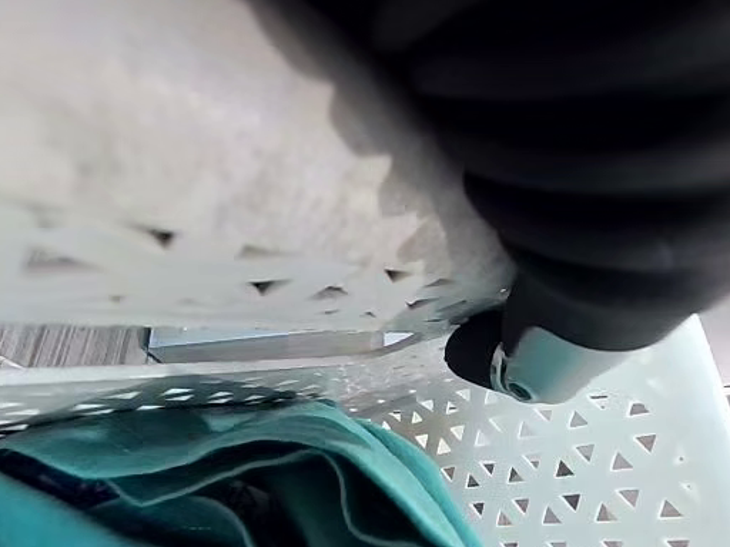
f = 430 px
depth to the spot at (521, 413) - 15.9 cm
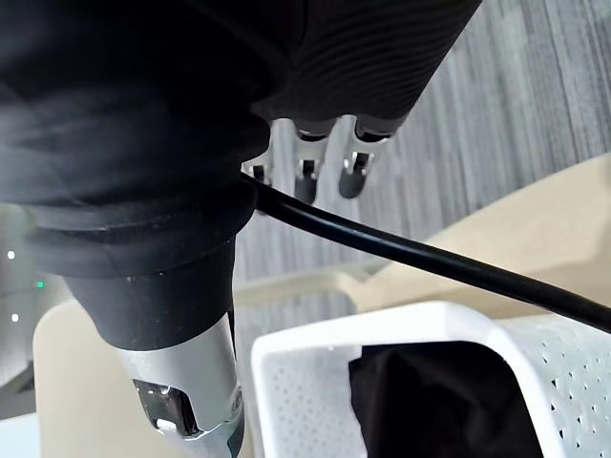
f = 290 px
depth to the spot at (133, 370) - 6.7 cm
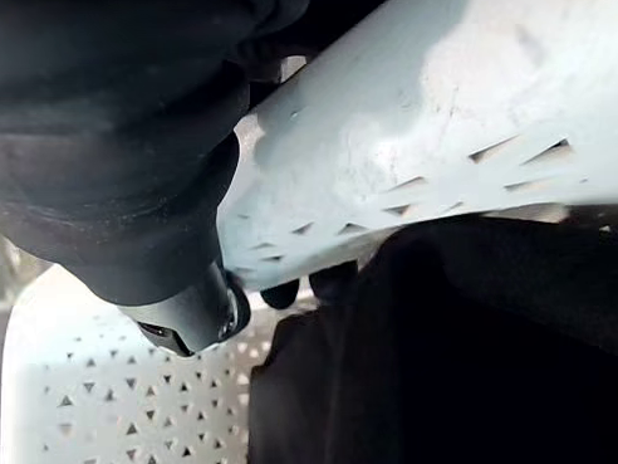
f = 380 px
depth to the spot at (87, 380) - 18.1 cm
